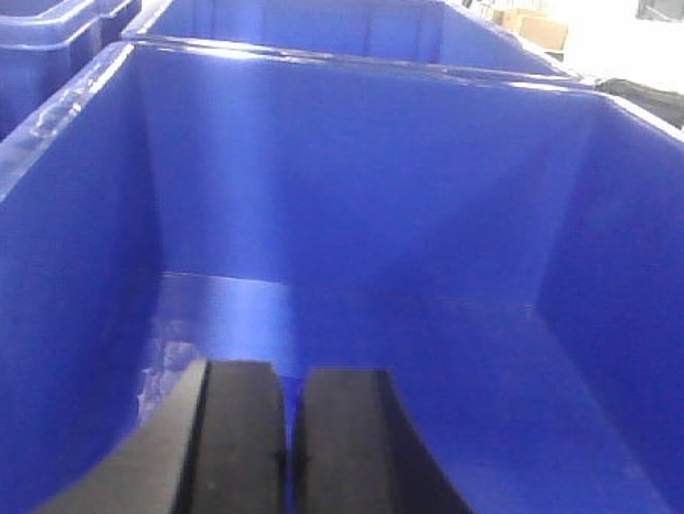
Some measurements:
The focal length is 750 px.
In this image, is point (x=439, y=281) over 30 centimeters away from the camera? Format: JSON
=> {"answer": true}
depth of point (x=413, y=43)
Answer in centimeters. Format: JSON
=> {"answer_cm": 93.2}
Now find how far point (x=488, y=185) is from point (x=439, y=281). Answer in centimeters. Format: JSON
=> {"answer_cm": 7.9}
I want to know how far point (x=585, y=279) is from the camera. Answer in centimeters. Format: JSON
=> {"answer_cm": 51.4}
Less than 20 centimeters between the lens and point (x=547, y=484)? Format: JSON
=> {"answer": false}
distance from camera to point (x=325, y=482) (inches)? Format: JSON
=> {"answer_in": 3.4}
